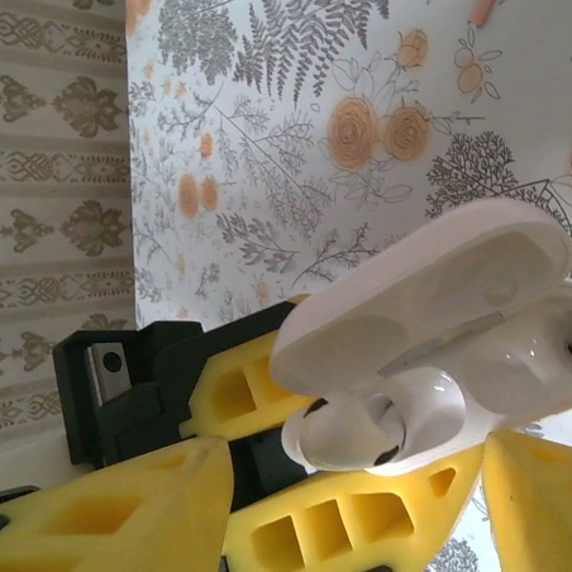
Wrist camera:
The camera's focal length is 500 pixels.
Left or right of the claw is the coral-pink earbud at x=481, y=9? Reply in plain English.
Looks like right.
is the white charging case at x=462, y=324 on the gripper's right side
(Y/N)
Y.
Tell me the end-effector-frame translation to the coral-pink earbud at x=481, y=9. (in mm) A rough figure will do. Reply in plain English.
It's 56 mm to the right, 83 mm up and 167 mm forward.
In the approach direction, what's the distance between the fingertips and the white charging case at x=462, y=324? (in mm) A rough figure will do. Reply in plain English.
Looks like 8 mm.
